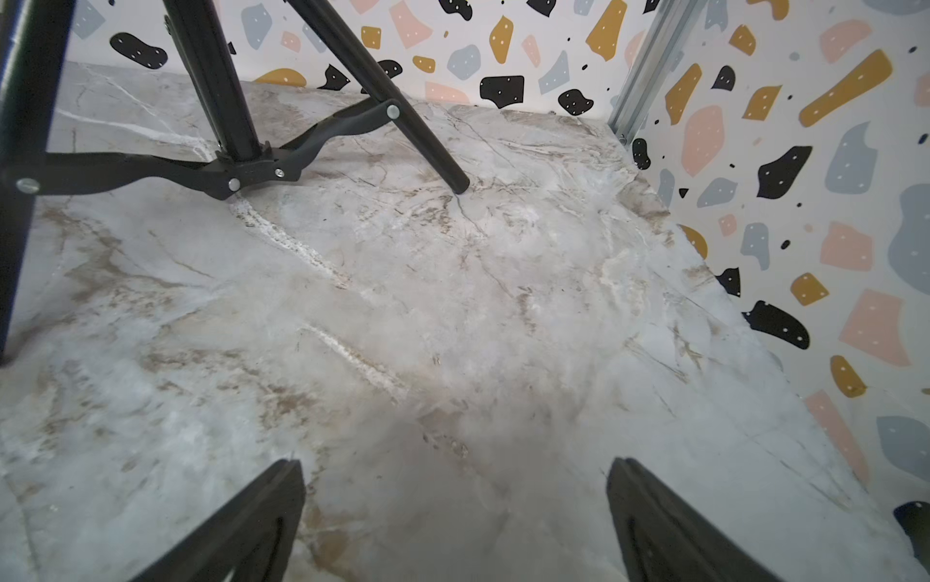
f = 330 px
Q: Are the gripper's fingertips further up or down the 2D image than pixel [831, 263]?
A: Down.
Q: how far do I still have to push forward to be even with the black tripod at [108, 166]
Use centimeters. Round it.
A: About 10 centimeters.
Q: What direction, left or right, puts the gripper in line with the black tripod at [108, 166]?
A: Left.
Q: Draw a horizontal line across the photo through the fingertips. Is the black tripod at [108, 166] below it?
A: No.
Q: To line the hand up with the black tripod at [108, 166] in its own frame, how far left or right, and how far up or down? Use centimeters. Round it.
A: 17 centimeters to the left / 7 centimeters up.
